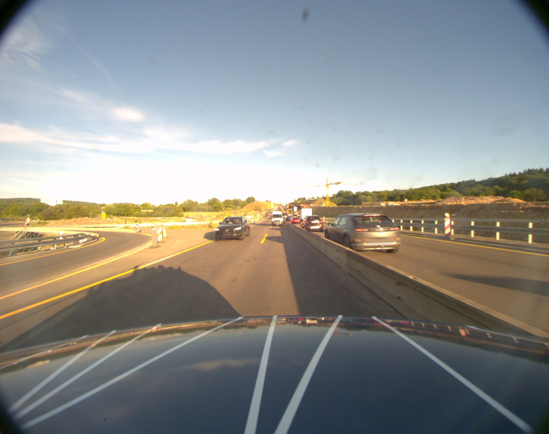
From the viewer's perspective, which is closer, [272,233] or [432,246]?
[432,246]

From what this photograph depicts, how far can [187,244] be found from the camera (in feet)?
44.7

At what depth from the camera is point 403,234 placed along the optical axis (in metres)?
5.65

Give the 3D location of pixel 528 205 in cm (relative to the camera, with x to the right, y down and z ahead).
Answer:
(2072, -111, 1580)

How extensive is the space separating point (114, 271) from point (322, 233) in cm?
1462

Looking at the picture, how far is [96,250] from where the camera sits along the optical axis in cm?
1273

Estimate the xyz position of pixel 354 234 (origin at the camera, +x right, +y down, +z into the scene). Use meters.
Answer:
(2.75, 0.55, 6.69)

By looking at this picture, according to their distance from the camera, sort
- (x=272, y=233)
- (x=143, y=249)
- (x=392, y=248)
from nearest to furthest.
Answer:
(x=392, y=248), (x=143, y=249), (x=272, y=233)

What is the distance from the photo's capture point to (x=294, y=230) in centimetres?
2046

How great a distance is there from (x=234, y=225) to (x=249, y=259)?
6.11m

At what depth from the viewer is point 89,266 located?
778cm

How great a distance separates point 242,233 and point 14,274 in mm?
9606

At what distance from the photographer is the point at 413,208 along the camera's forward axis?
93.3 feet

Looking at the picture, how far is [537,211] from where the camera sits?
570 inches

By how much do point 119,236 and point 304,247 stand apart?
2720cm

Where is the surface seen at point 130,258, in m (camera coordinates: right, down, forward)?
(-6.97, 1.86, 9.25)

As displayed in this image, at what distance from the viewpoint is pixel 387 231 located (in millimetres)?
5895

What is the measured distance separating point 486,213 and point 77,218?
112 m

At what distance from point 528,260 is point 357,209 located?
45150 mm

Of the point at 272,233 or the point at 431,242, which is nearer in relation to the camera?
the point at 431,242

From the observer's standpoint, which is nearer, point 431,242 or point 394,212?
point 431,242

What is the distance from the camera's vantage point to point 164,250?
10969 mm

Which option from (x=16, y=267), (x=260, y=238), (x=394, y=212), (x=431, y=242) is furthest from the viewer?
(x=394, y=212)
